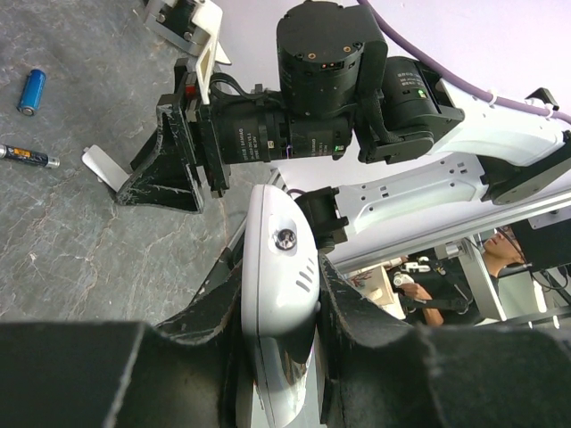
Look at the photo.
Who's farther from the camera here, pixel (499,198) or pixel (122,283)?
pixel (499,198)
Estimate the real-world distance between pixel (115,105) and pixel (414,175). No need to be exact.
around 37 centimetres
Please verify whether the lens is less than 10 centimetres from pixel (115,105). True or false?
false
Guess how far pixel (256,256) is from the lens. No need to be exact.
around 8 centimetres
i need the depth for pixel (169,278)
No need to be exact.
around 35 centimetres
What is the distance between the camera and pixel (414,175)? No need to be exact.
around 47 centimetres
